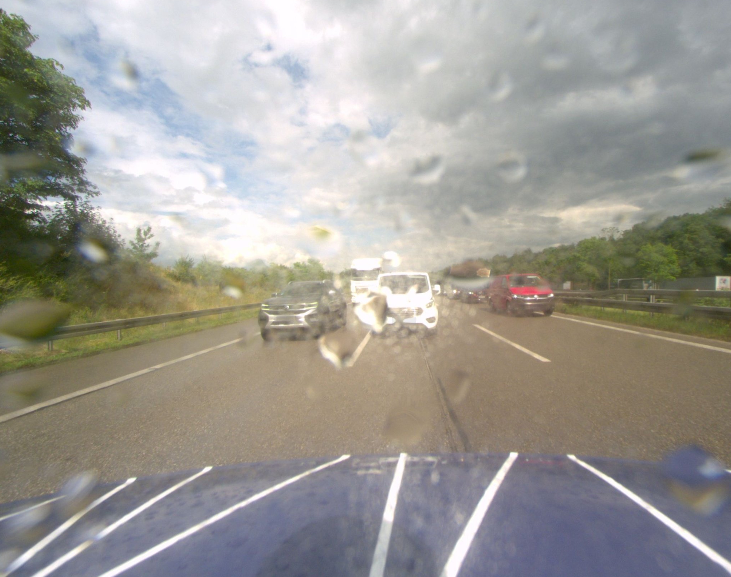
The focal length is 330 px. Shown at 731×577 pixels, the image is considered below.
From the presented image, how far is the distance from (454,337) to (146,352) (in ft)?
29.1

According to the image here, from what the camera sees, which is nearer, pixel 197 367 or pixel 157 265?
pixel 197 367

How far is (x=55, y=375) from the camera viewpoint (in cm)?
772

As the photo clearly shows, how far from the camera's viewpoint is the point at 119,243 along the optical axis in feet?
60.0

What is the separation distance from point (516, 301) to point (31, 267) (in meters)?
19.2

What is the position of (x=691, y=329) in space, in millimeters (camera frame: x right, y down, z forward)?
(8627, 1077, 7584)

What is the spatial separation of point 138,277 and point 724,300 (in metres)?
27.0

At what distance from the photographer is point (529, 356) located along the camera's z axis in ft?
22.3

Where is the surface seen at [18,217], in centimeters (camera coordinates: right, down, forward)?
(-1208, -250, 1320)

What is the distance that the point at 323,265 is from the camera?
248ft

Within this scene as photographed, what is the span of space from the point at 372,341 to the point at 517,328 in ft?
17.3

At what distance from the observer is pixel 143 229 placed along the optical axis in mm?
28193

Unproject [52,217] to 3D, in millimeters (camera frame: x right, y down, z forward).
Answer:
(-14193, -3253, 17012)

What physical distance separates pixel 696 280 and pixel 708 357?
72.4 meters

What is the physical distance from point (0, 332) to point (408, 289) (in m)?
12.3

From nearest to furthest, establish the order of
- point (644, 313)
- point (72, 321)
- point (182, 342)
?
point (644, 313)
point (182, 342)
point (72, 321)

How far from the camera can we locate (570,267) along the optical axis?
2832 inches

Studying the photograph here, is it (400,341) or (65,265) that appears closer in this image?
(400,341)

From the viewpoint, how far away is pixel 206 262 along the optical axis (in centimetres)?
3334

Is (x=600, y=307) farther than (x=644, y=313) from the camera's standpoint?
Yes

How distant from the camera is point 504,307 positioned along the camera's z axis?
568 inches

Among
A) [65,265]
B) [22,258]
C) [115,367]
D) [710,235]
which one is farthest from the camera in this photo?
[710,235]

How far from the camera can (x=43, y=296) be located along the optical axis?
13321 millimetres
